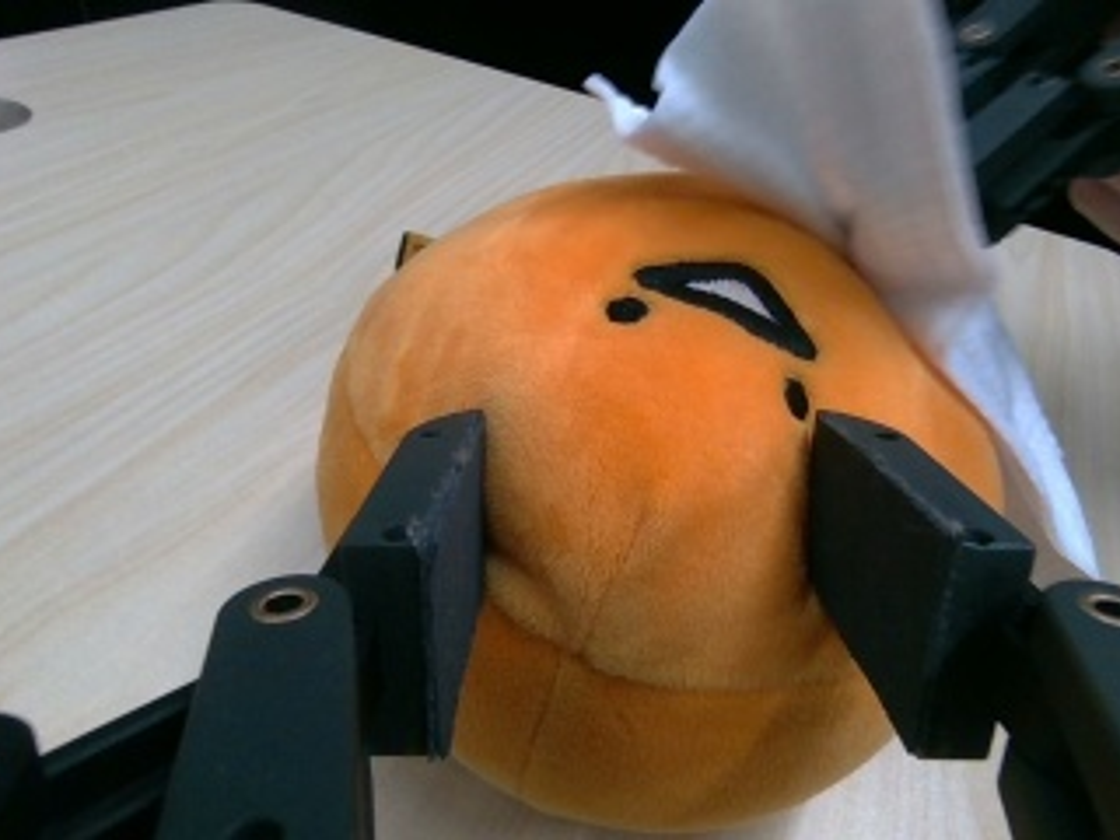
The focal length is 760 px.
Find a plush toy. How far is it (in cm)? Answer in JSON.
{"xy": [663, 474], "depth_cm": 9.1}
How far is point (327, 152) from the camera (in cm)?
35.4
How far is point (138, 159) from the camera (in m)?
0.324
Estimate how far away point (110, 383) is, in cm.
21.7
